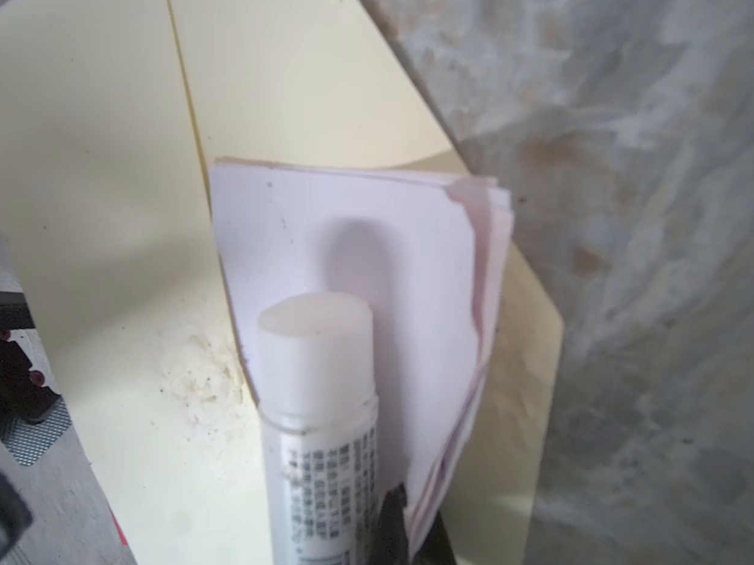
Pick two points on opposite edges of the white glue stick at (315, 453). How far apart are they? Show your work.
Physical size ≈ 2.4 cm
Endpoints: (264, 453), (375, 453)
Size in the image = 375 - 264 = 111 px
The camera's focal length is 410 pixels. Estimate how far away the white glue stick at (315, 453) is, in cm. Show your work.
Depth = focal length * physical size / size in the image = 410 * 2.4 / 111 = 8.9 cm
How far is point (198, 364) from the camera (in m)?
0.131
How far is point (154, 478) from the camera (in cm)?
15.2
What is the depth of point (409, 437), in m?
0.090
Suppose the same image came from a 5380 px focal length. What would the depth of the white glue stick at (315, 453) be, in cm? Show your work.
Depth = focal length * physical size / size in the image = 5380 * 2.4 / 111 = 116.3 cm
